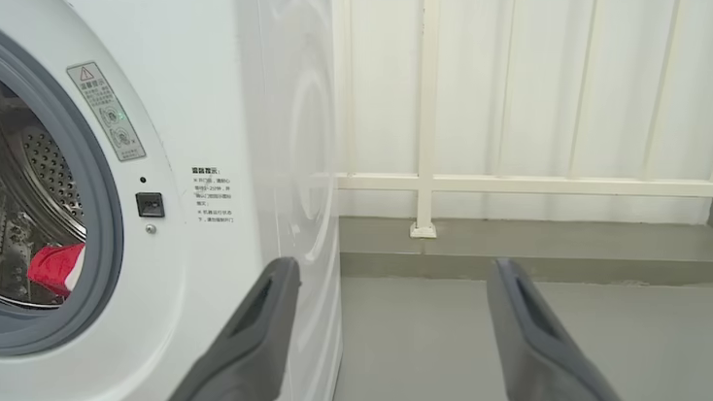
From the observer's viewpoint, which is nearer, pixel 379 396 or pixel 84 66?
pixel 84 66

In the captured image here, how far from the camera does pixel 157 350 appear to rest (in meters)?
0.458

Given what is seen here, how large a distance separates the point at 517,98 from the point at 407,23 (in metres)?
0.368

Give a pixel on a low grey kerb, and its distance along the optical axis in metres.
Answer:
(629, 252), 1.237 metres

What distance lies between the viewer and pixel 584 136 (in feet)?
4.206

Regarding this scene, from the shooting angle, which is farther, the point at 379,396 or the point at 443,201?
the point at 443,201

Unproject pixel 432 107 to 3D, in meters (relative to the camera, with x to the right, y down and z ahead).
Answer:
(0.198, -0.244, 1.265)

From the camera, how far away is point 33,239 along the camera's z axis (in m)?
0.770

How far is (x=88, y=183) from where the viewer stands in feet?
1.368

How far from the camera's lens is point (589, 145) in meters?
1.362

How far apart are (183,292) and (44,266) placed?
23.0cm

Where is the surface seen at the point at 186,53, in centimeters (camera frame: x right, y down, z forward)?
(-12.5, -10.7, 36.2)

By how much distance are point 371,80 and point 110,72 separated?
1024mm

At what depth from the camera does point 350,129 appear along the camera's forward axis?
135.6cm

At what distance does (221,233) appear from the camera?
0.403m

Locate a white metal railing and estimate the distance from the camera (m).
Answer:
[427,40], 1.216 m

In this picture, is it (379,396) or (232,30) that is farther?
(379,396)

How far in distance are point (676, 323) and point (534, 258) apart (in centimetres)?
34.8

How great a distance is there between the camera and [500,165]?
1.353 meters
